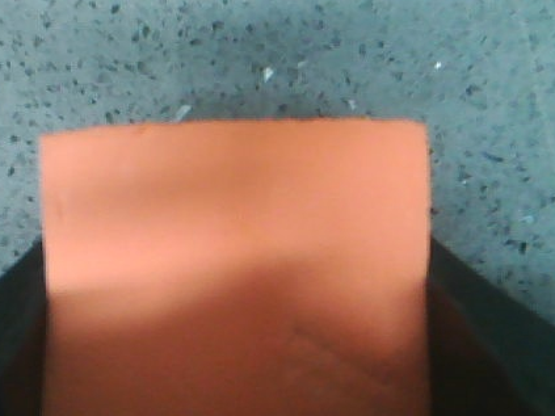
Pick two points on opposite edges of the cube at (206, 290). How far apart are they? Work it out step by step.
Real size ≈ 5.4 cm
Edges: (47, 290), (425, 290)
Size in pixels = 425 - 47 = 378 px
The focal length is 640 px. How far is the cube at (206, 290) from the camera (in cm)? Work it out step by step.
Distance = focal length · real size / size in pixels = 640 · 5.4 / 378 = 9.1 cm
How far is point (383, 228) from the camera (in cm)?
9.3
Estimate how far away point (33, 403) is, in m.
0.085
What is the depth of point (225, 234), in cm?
9.0
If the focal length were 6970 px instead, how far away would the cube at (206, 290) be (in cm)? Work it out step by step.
Distance = focal length · real size / size in pixels = 6970 · 5.4 / 378 = 99.6 cm
